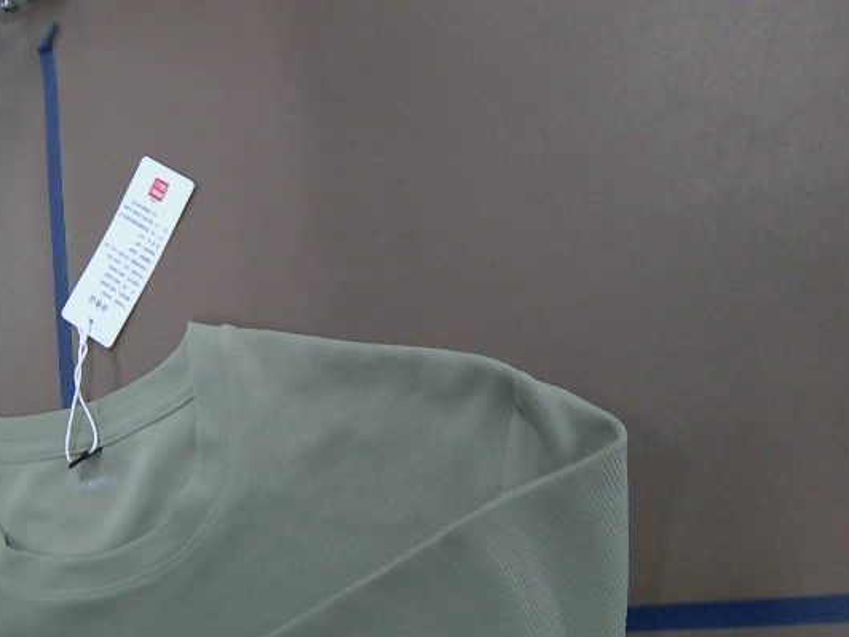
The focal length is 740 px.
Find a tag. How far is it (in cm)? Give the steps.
Position in the image: (110, 286)
Opposite edges: (89, 324), (171, 170)
Apparent size = √((171 - 89)² + (324 - 170)²) = 174 px
True size ≈ 9.5 cm
Distance = focal length × true size / apparent size = 740 × 9.5 / 174 = 40.4 cm
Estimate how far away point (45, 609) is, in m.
0.39
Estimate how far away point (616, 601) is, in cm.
28.3
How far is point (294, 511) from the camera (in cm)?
34.3
